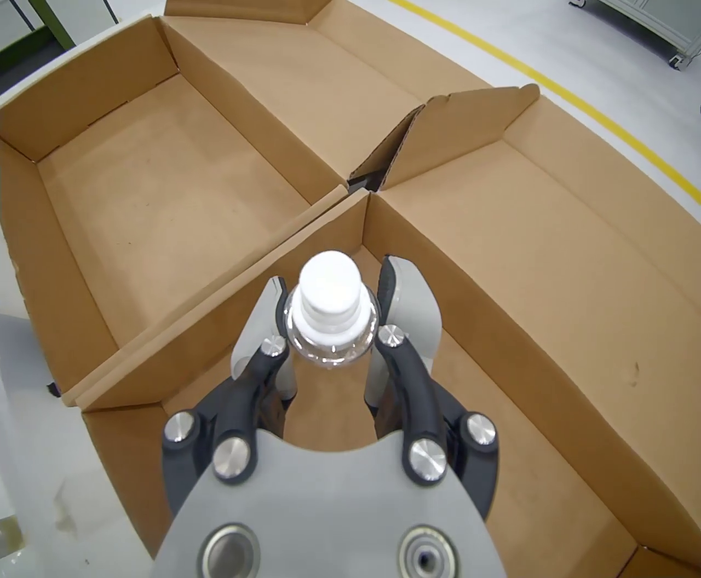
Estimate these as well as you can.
Operator: Which is farther away in this picture, pixel [229, 96] or pixel [105, 395]?
Robot: pixel [229, 96]
Operator: More than 20 inches between the camera and pixel [86, 112]?
Robot: no
Operator: distance camera pixel [505, 466]
Answer in inches. Leave out the unit.
Robot: 6.9
Operator: Tell me the distance from the camera to pixel [206, 379]. Answer in inches. Leave out the unit.
Robot: 7.8
Operator: How far is pixel [356, 378] from where the picture was taken, in inches? Leave out the unit.
Robot: 7.7
Operator: i need the depth for pixel [391, 154]
Answer in inches. Leave out the unit.
Robot: 6.7
